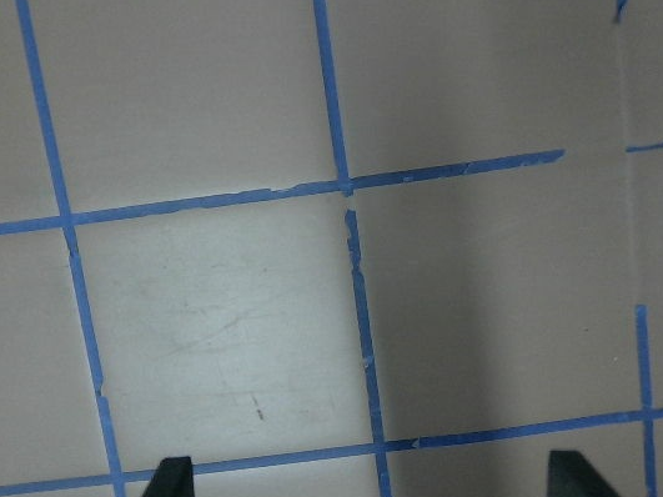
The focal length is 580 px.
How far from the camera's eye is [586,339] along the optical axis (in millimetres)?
510

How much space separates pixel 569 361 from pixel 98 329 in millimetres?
416

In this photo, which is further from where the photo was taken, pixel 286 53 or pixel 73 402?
pixel 73 402

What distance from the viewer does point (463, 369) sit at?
1.680ft

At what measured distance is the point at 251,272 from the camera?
49.9cm

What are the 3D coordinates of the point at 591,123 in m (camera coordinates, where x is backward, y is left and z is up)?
(-0.487, -0.216, 0.104)

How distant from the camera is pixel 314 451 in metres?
0.520

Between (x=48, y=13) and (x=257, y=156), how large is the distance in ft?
0.671

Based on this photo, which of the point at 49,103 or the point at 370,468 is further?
the point at 370,468

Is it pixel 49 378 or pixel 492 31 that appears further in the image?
pixel 49 378

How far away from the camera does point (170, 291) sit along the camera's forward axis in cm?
50.0

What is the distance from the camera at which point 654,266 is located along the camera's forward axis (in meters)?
0.503

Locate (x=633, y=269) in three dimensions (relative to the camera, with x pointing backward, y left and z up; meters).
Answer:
(-0.503, -0.260, -0.018)

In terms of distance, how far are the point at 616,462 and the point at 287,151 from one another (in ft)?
1.329

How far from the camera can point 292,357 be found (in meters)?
0.509

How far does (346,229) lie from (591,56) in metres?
0.245

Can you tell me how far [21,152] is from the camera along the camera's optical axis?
48.3 cm

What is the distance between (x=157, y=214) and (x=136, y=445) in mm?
211

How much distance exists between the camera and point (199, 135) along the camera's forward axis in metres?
0.483

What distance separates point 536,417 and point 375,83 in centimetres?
32.6

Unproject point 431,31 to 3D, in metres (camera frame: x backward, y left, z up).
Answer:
(-0.476, -0.081, 0.176)
